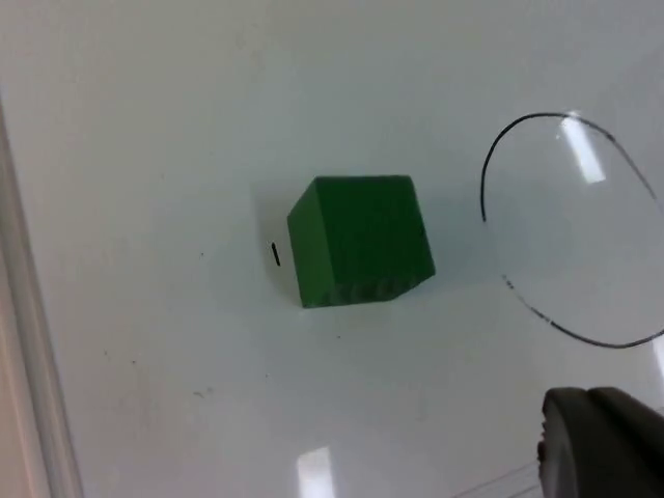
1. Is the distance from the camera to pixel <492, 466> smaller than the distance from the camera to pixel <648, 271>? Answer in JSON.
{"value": true}
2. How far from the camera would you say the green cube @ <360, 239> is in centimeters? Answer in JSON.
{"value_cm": 27.5}
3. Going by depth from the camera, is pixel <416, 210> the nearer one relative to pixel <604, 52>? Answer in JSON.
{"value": true}
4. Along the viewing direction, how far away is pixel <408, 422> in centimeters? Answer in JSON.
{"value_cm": 30.7}
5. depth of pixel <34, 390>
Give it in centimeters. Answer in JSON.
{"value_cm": 26.0}
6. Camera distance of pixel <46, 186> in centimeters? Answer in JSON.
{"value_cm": 29.3}
